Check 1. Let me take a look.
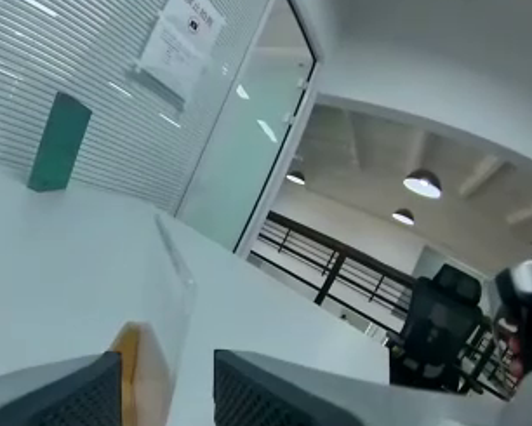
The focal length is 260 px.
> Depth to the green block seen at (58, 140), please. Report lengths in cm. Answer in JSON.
{"estimate_cm": 50.8}
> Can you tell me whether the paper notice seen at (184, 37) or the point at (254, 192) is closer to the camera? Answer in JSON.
{"estimate": "paper notice seen at (184, 37)"}
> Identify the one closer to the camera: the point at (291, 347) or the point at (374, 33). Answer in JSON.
{"estimate": "point at (291, 347)"}
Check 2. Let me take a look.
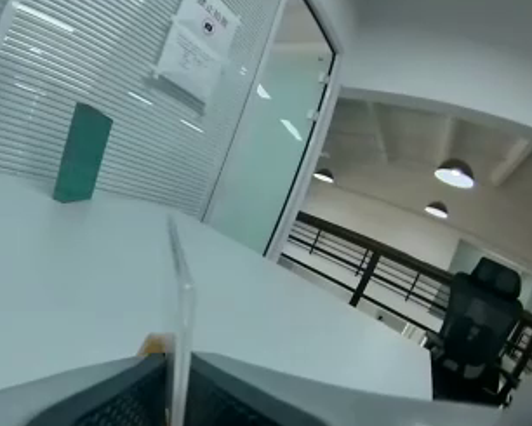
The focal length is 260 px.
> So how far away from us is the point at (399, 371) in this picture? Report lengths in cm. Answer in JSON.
{"estimate_cm": 43.5}
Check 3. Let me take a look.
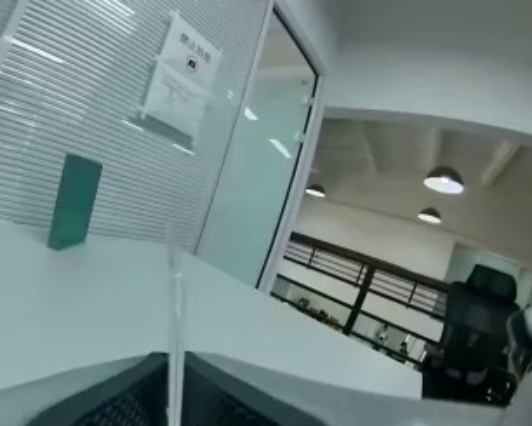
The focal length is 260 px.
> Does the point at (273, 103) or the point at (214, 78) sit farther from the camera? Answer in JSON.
{"estimate": "point at (273, 103)"}
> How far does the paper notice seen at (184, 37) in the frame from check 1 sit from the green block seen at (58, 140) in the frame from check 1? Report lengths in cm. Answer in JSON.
{"estimate_cm": 76.0}
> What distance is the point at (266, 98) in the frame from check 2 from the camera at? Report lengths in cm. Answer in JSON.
{"estimate_cm": 156.7}
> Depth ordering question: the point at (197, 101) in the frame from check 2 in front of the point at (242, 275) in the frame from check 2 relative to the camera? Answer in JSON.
{"estimate": false}
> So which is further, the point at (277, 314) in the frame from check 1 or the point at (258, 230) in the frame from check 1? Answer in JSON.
{"estimate": "point at (258, 230) in the frame from check 1"}
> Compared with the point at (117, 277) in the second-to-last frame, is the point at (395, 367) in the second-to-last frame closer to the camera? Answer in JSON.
{"estimate": false}
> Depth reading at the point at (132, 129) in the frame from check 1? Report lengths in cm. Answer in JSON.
{"estimate_cm": 93.1}
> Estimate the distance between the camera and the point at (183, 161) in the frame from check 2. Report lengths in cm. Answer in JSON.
{"estimate_cm": 113.6}
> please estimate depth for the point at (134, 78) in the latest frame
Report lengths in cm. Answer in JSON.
{"estimate_cm": 85.0}
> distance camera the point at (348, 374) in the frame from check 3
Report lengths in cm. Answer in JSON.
{"estimate_cm": 50.1}
